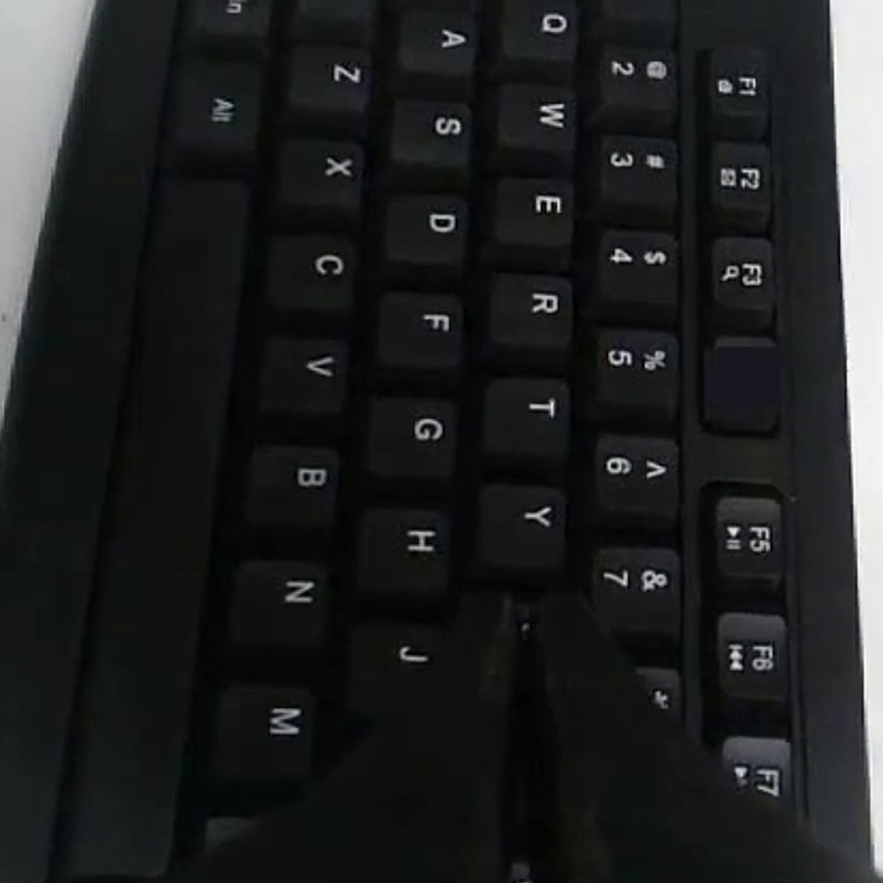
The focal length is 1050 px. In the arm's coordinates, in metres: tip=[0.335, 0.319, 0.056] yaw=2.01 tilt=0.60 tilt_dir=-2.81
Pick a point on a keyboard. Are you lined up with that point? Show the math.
Keyboard: pixel (435, 288)
Spot straight below the gripper: (494, 709)
Offset right in the picture ≈ -0.012 m
Offset up in the picture ≈ 0.072 m
Picture right, in the arm's axes = (cos(yaw), sin(yaw)) = (cos(2.01), sin(2.01)) = (-0.425, 0.905)
Picture up, in the arm's axes = (-sin(yaw), cos(yaw)) = (-0.905, -0.425)
Move = offset right × picture right + offset up × picture up = -0.012 × (-0.425, 0.905) + 0.072 × (-0.905, -0.425) = (-0.060, -0.041) m
Goal = tip + move = (0.335, 0.319) + (-0.060, -0.041) = (0.275, 0.278) m
Length of the move = √((-0.060)² + (-0.041)²) = 0.073 m
Lined up (within 0.02 m)? 0.073 ≥ 0.02, so no
